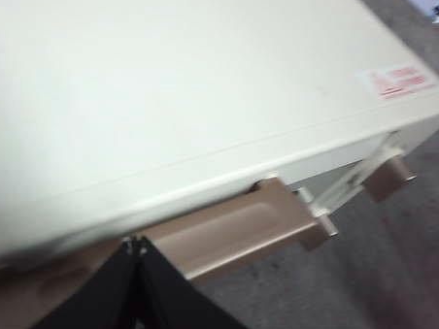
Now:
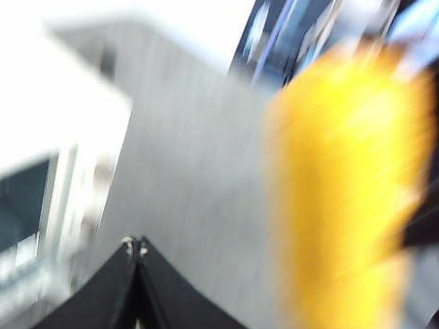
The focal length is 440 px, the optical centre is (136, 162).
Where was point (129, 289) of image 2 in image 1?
on the gripper
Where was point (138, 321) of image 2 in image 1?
on the gripper
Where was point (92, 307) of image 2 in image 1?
on the gripper
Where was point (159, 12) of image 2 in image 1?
out of view
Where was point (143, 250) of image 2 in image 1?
on the gripper
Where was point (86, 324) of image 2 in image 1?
on the gripper
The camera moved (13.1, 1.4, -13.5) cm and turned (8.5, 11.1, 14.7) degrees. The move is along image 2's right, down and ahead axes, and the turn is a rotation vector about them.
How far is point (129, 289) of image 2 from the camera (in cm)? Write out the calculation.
In image 1: it moves with the camera, so can't triangulate
Depth ≈ 10.2 cm
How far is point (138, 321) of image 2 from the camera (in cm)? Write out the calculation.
In image 1: it moves with the camera, so can't triangulate
Depth ≈ 11.9 cm
